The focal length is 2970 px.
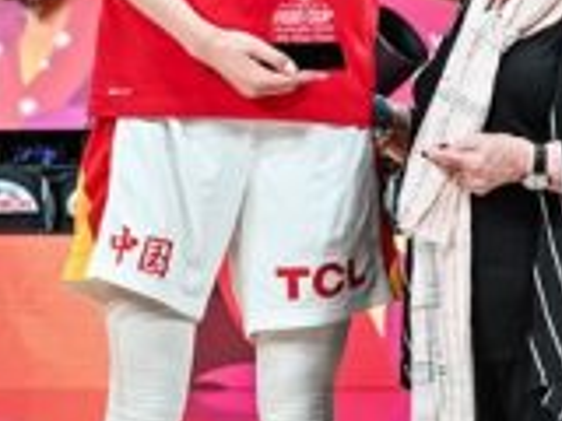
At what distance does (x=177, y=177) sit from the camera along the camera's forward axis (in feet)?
14.9

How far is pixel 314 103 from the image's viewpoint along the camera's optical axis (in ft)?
14.8

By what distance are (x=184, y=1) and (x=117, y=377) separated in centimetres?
62

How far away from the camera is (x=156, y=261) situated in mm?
4533

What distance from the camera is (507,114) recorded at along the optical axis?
4.42 m

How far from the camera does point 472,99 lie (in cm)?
439

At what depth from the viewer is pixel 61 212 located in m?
13.4

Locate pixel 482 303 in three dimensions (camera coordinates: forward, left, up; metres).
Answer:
(4.42, -0.30, -0.14)

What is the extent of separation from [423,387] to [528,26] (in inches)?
22.0

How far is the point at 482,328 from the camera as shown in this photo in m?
4.43

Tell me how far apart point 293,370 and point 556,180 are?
1.80 ft

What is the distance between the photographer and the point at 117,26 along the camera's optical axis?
4.63 metres

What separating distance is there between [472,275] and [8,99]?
366 inches

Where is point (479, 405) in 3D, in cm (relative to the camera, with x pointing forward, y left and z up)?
(445, -29, -29)

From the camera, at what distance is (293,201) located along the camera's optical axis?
4.52m

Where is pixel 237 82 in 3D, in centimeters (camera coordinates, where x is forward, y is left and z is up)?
(437, 6, 19)
